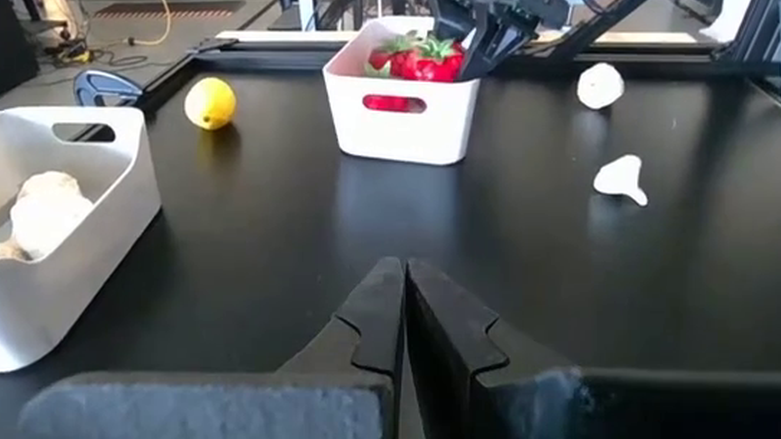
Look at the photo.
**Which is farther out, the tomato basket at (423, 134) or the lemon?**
The lemon is the farther one.

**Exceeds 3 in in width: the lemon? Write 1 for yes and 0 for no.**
0

